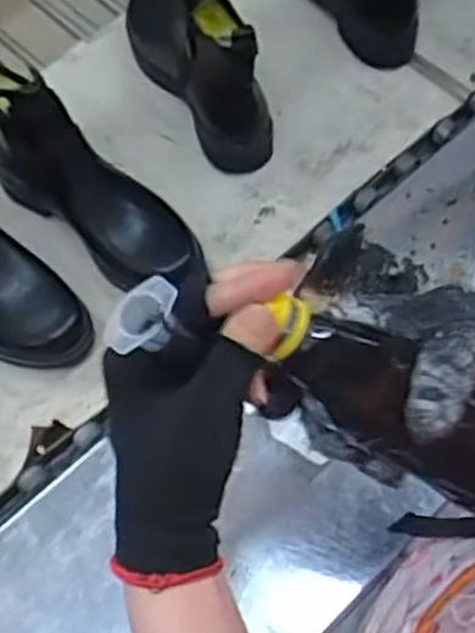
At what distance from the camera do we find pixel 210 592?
34.9cm

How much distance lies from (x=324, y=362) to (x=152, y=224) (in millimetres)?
370

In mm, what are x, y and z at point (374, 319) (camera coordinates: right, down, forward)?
(71, 2, 404)

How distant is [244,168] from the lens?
2.542 feet

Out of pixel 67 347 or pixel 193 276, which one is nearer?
pixel 193 276

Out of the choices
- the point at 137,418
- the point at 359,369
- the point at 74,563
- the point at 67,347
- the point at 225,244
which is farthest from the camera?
the point at 225,244

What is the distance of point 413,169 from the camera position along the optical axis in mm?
769

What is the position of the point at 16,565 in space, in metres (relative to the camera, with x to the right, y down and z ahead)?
(-0.167, 0.189, 0.600)

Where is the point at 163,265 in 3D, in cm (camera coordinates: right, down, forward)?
(-6.4, -4.4, 70.0)

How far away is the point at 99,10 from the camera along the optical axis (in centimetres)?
90.0

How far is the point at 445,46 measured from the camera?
2.791 feet

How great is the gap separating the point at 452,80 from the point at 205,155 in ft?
0.901

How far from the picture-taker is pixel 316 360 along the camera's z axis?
373 mm

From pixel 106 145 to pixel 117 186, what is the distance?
11.7cm

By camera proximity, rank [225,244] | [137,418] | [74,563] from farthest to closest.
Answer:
[225,244] > [74,563] > [137,418]

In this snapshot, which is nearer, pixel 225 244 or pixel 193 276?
pixel 193 276

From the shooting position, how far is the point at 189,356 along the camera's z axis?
327mm

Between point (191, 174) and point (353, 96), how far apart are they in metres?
0.186

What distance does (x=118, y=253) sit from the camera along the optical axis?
69.7 centimetres

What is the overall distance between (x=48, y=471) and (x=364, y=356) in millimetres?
375

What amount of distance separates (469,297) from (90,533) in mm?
356

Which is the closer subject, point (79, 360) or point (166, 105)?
point (79, 360)

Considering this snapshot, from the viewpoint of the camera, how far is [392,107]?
0.806 meters
